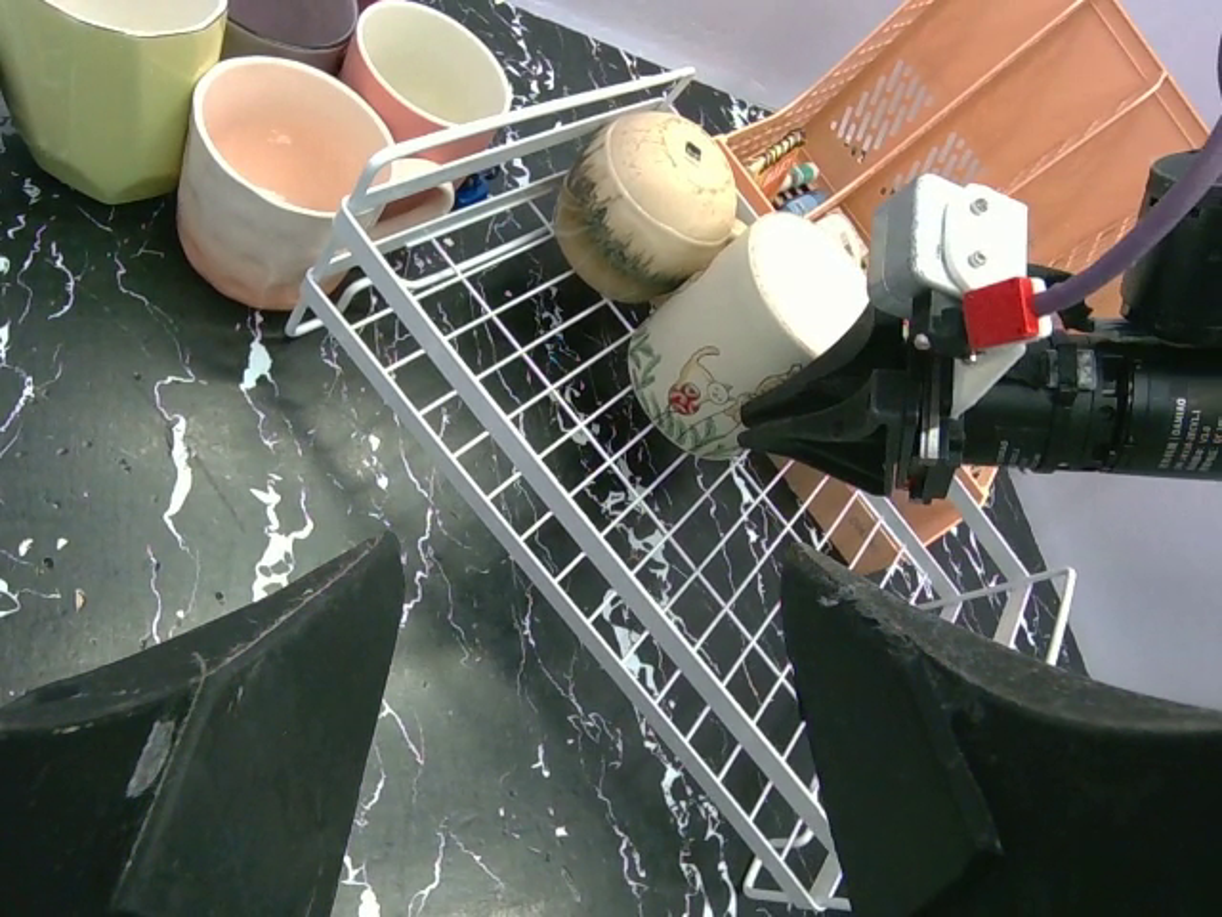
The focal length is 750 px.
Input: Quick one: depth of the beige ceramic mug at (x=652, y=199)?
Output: About 40 centimetres.
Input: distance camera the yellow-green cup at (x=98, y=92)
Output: About 29 centimetres.
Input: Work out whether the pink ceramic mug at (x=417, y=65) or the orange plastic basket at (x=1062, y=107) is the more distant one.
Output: The orange plastic basket.
